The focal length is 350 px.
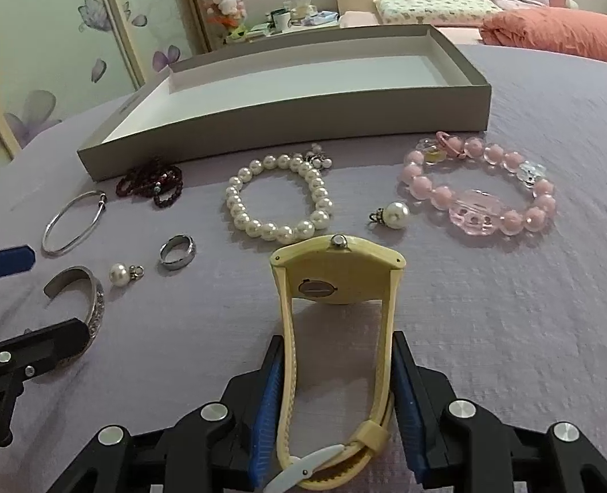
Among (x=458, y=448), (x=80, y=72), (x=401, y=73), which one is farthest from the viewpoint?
(x=80, y=72)

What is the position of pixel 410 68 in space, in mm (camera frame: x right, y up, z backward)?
(103, 178, -308)

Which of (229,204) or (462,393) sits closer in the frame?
(462,393)

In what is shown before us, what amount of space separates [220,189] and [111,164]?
121mm

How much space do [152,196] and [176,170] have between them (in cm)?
2.6

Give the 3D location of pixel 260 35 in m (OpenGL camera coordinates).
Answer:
(-0.266, 1.184, -1.733)

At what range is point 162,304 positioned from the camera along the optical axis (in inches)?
6.52

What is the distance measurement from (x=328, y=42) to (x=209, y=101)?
15.2 cm

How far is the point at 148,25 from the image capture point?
1.394 m

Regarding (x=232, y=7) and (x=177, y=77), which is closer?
(x=177, y=77)

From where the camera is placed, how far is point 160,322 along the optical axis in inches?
6.22

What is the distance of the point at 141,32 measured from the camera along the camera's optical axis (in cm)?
134.6

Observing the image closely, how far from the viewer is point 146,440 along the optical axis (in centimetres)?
7.1

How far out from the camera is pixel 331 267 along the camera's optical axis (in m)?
0.121

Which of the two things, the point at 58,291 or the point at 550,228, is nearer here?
the point at 550,228

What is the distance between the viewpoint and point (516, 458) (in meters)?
0.055

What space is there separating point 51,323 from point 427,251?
0.219 m

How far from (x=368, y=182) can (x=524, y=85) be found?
8.53 inches

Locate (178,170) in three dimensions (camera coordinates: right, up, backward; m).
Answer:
(-0.093, 0.056, -0.246)

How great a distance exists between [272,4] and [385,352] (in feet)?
7.676

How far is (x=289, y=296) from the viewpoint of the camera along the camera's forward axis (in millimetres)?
121

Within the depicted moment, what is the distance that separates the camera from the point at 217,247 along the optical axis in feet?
0.608

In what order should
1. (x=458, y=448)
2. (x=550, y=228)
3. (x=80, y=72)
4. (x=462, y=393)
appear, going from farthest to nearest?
(x=80, y=72)
(x=550, y=228)
(x=462, y=393)
(x=458, y=448)
